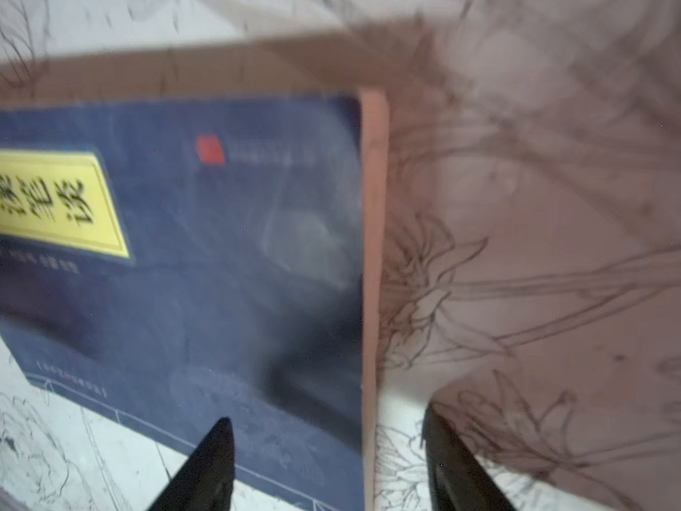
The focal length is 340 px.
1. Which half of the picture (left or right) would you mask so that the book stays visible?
right
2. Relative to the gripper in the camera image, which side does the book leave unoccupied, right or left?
right
